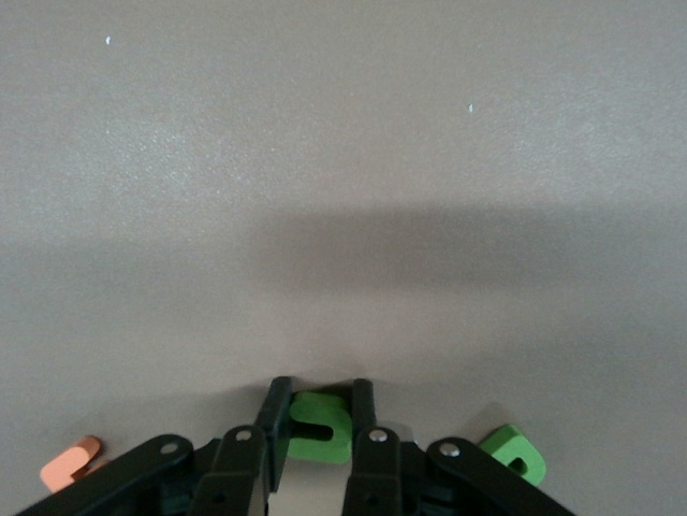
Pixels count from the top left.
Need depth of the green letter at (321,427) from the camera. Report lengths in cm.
15.9 cm
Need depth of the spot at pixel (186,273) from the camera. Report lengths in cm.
15.1 cm
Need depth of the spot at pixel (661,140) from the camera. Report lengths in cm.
15.1 cm
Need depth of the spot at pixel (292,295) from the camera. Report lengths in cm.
15.4 cm
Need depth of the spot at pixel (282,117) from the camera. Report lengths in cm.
14.5 cm
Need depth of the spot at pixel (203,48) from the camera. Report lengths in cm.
14.1 cm
